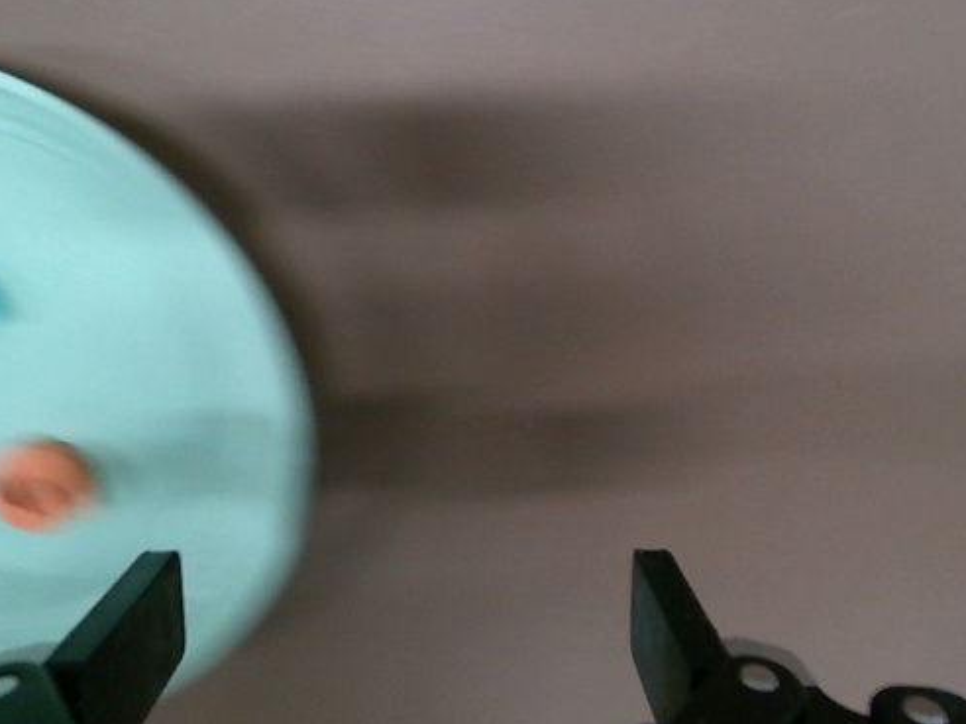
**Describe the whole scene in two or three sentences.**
A light turquoise round plate, cut off by the left edge, sits on a plain greyish-brown surface with a small orange object on it. Soft dark shadows stretch across the surface to the right of the plate. Two black gripper fingers reach in from the bottom of the picture, and the image is somewhat blurry.

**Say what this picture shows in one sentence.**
A gripper's two black fingers are seen above a plain surface with a pale turquoise plate holding a small orange object at the left.

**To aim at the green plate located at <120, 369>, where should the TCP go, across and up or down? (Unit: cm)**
About 8.1 cm to the left and 3.4 cm up.

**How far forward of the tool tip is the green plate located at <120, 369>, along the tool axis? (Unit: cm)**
Roughly 4.4 cm.

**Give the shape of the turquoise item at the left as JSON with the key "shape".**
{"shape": "round"}

